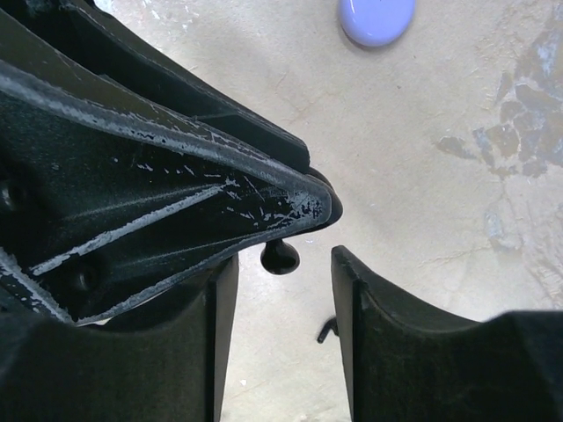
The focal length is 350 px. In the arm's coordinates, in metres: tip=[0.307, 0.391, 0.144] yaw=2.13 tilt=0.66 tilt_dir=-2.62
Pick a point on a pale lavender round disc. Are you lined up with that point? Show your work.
Pale lavender round disc: at (374, 22)
Going straight down, the gripper lands at: (284, 252)
Error right in the image ≈ 0.061 m
Error up in the image ≈ 0.121 m
Image right, in the arm's axes = (cos(yaw), sin(yaw)) = (cos(2.13), sin(2.13)) = (-0.531, 0.848)
Image up, in the arm's axes = (-sin(yaw), cos(yaw)) = (-0.848, -0.531)
Move = error right × image right + error up × image up = 0.061 × (-0.531, 0.848) + 0.121 × (-0.848, -0.531) = (-0.135, -0.013) m
Target = tip + move = (0.307, 0.391) + (-0.135, -0.013) = (0.172, 0.378) m
Distance to move = √((-0.135)² + (-0.013)²) = 0.136 m
Lined up (within 0.02 m)? 0.136 ≥ 0.02, so no
